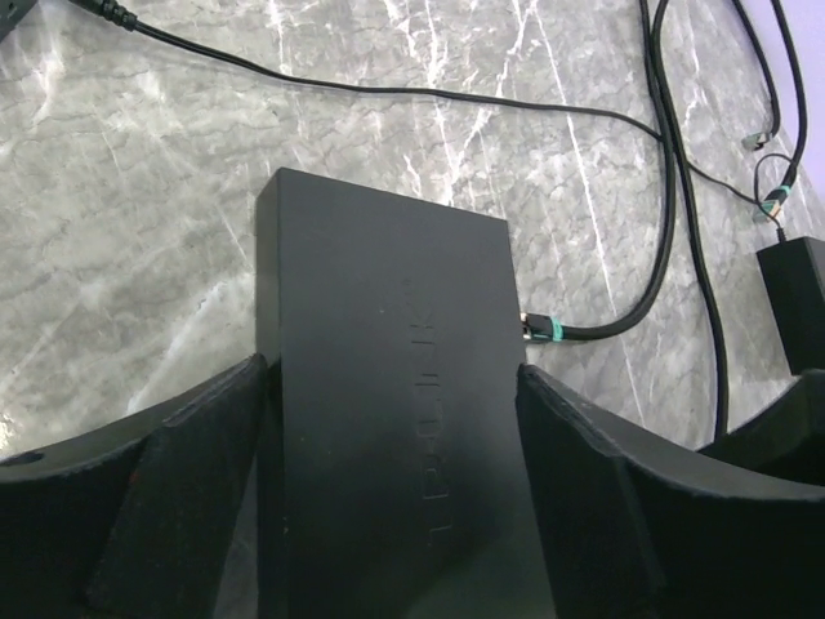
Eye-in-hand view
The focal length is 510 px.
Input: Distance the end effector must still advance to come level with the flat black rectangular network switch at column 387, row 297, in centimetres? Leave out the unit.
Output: 2.9
